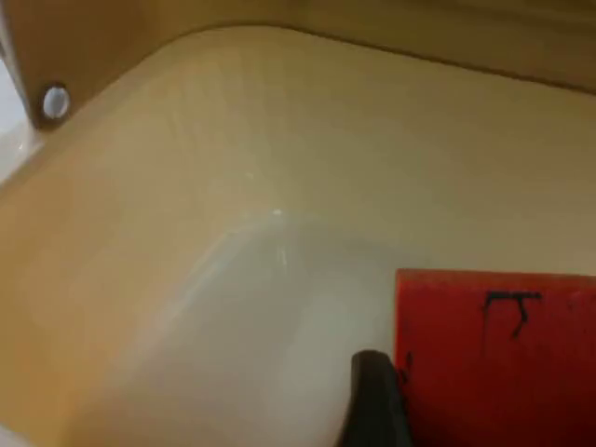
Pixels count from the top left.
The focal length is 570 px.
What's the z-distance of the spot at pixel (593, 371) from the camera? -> Around 9.8cm
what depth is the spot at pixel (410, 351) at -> Around 10.5cm
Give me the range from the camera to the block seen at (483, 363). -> Around 10.2cm
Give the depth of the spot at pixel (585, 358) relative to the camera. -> Around 9.9cm
